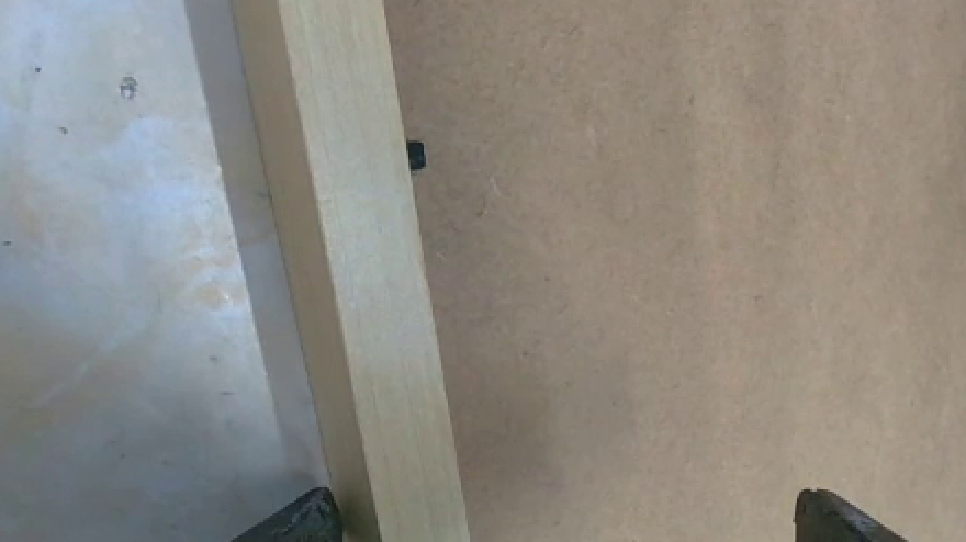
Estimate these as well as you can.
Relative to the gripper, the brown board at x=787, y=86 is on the right.
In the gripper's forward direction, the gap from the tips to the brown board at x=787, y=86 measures 9.5 cm.
